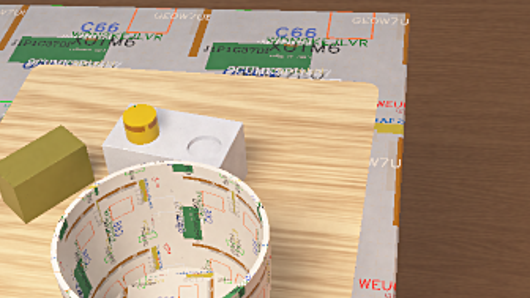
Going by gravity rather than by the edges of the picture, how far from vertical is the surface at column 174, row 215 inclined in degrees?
Approximately 4 deg
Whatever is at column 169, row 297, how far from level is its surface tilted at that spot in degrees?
Approximately 0 deg
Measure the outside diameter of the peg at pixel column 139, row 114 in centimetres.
Approximately 3 centimetres
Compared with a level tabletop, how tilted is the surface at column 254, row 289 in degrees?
Approximately 90 deg
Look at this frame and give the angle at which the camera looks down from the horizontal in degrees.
Approximately 42 deg
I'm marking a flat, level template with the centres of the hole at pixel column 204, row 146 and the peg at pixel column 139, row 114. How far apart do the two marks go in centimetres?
Approximately 6 centimetres
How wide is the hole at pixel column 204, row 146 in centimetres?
Approximately 3 centimetres
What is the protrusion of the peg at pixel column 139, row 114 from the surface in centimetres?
Approximately 2 centimetres
